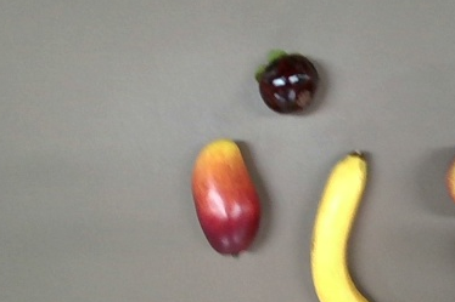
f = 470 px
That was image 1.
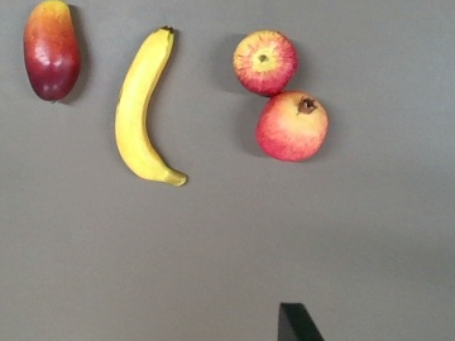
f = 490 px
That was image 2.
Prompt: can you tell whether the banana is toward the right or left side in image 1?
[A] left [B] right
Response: [B] right

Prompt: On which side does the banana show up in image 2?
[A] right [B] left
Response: [B] left

